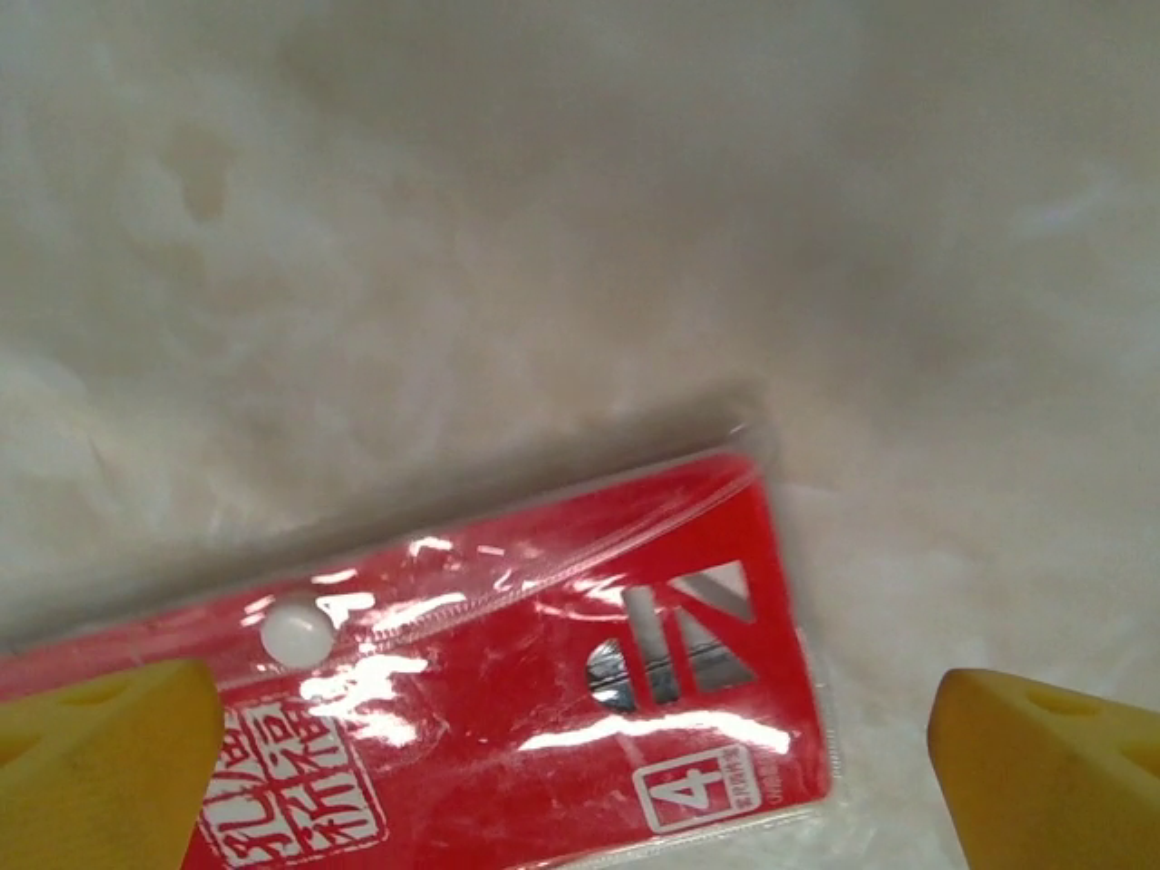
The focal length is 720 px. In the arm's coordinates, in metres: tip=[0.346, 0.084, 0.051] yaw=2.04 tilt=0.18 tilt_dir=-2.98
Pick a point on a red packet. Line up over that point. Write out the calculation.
Red packet: at (557, 680)
Where the gripper would land: (564, 590)
Error right in the picture ≈ -0.001 m
Error up in the picture ≈ -0.018 m
Picture right, in the arm's axes = (cos(yaw), sin(yaw)) = (cos(2.04), sin(2.04)) = (-0.452, 0.892)
Picture up, in the arm's axes = (-sin(yaw), cos(yaw)) = (-0.892, -0.452)
Move = error right * picture right + error up * picture up = -0.001 * (-0.452, 0.892) + (-0.018) * (-0.892, -0.452) = (0.017, 0.007) m
Goal = tip + move = (0.346, 0.084) + (0.017, 0.007) = (0.363, 0.091) m
Length of the move = sqrt(0.017^2 + 0.007^2) = 0.018 m
Lined up before the move (within 0.02 m)? 0.018 < 0.02, so yes
